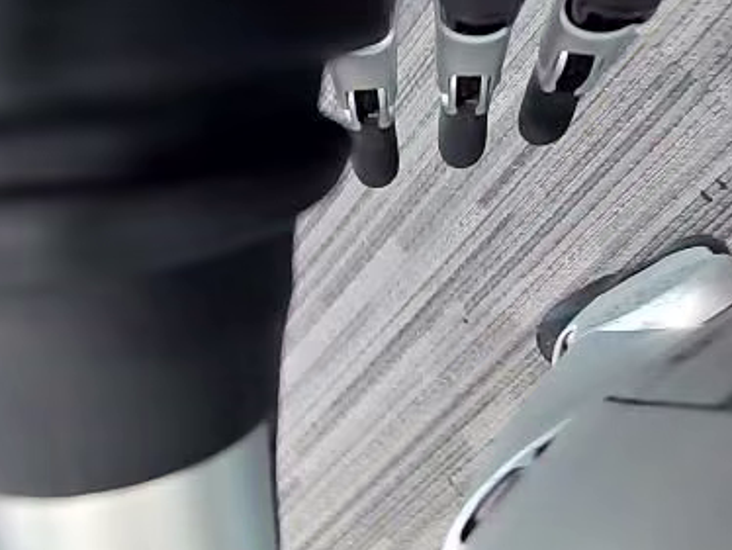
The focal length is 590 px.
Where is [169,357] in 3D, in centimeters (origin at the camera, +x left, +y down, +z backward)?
(2.0, 0.9, -6.2)

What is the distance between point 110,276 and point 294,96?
0.086 feet

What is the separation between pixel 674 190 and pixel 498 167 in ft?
0.543

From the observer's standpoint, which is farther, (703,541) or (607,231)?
(607,231)

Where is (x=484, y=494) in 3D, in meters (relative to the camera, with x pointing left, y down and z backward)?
(-0.047, 0.087, -0.233)

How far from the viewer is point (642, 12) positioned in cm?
11.6

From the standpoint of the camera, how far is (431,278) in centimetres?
64.6

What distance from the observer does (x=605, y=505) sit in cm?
14.2

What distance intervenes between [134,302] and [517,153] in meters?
0.578

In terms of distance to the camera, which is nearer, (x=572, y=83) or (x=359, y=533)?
(x=572, y=83)

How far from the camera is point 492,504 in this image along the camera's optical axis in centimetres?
20.3

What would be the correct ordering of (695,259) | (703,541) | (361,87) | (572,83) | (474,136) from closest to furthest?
(703,541)
(361,87)
(572,83)
(474,136)
(695,259)

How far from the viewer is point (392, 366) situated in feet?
2.216

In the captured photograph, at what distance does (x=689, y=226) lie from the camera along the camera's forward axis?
0.518 metres

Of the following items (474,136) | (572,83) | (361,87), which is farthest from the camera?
(474,136)

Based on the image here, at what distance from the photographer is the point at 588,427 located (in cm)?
19.8

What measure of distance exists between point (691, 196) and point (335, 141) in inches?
21.18

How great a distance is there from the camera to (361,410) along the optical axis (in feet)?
2.292

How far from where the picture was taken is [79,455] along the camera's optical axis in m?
0.063

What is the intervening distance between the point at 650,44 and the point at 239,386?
1.895ft

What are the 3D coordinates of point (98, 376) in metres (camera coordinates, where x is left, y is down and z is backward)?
(0.027, 0.010, -0.059)

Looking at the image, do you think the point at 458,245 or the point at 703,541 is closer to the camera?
the point at 703,541

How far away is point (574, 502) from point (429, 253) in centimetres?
50.1
